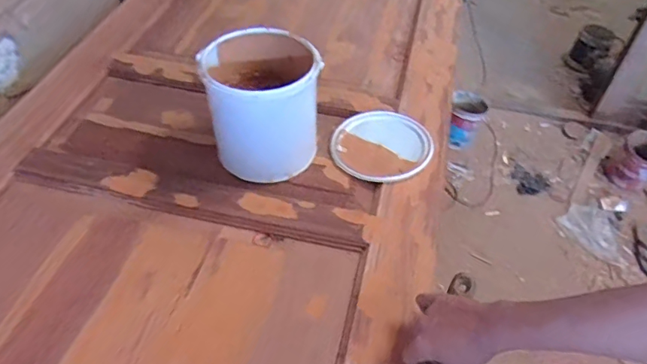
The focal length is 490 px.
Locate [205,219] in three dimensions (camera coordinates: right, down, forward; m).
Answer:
(-0.187, 0.059, 0.777)

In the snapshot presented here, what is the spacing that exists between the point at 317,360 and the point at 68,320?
349mm

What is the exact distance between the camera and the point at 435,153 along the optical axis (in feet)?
2.94

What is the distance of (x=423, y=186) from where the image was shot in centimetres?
83.6

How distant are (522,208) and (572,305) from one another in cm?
166.0

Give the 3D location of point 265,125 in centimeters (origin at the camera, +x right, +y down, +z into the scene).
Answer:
(-9.0, -8.6, 75.3)

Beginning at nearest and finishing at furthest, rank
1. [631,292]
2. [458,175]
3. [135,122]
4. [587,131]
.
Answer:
[631,292] < [135,122] < [458,175] < [587,131]

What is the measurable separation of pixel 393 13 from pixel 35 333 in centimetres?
105.9

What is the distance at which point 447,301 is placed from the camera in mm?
576

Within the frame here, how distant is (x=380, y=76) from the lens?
1.05 m

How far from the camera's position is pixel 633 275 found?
182.2 centimetres

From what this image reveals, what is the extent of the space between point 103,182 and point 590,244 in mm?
1802

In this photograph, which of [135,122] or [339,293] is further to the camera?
[135,122]

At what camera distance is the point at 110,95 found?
38.81 inches

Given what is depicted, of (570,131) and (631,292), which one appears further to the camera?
(570,131)

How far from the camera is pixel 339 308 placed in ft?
2.19

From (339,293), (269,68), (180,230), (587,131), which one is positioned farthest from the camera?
(587,131)

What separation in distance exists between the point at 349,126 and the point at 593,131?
6.275 ft

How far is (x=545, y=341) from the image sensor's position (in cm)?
48.7

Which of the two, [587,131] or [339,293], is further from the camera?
[587,131]

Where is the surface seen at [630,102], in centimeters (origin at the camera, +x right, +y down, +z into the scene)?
(142.9, -37.0, 227.6)

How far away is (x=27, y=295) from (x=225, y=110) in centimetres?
38.7

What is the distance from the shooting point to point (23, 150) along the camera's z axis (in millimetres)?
862
